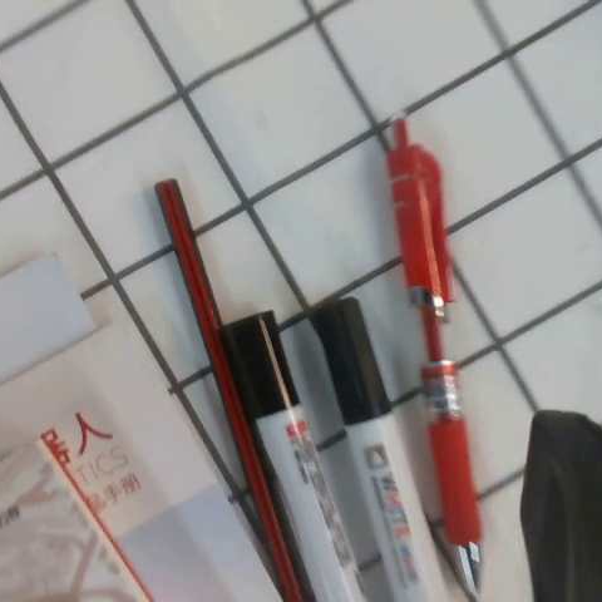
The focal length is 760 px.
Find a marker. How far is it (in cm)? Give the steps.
Position in the image: (401, 529)
Edge pixels: (355, 461), (403, 447)
Size in pixels = √((403 − 355)² + (461 − 447)²) = 50 px
Real size ≈ 1.5 cm
Depth = focal length × real size / size in pixels = 760 × 1.5 / 50 = 22.8 cm
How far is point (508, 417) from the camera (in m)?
0.24
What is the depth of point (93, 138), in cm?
23.7
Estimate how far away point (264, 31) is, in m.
0.24
